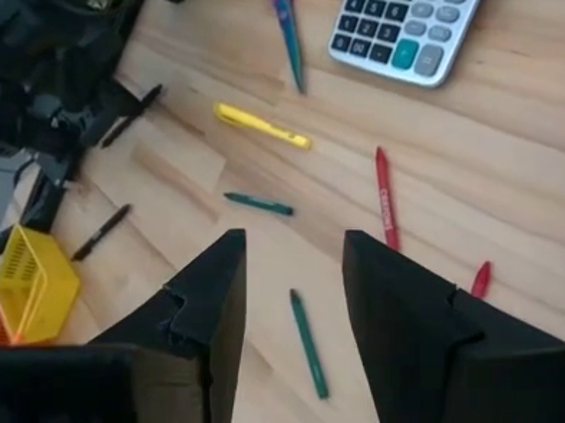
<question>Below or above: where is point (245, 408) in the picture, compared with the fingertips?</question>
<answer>below</answer>
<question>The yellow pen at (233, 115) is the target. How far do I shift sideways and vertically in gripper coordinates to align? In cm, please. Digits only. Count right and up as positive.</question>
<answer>[-3.5, -6.5]</answer>
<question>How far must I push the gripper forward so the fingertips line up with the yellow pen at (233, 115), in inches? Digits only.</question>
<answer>15.1</answer>
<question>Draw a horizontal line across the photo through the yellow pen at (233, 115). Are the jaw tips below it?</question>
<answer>yes</answer>
